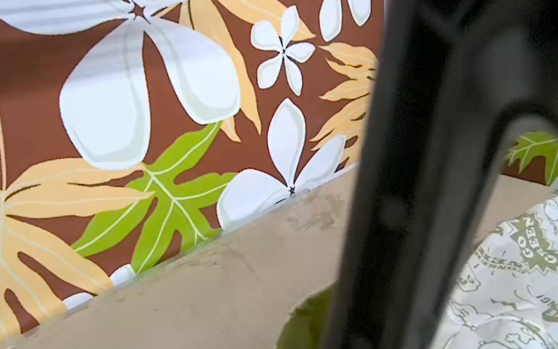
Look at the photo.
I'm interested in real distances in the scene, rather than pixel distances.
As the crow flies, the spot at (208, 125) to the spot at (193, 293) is 18 centimetres.
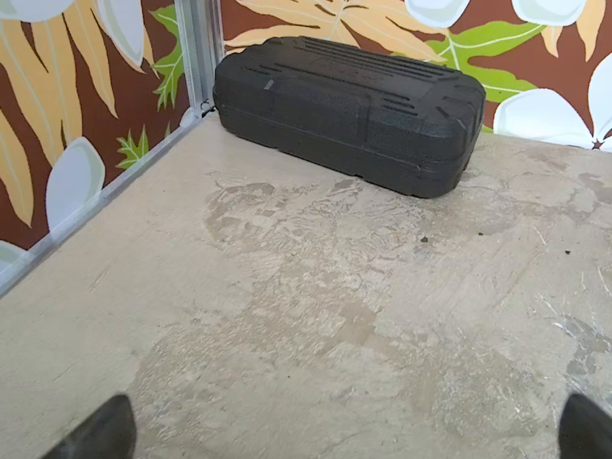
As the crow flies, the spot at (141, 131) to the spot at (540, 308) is 41 centimetres.
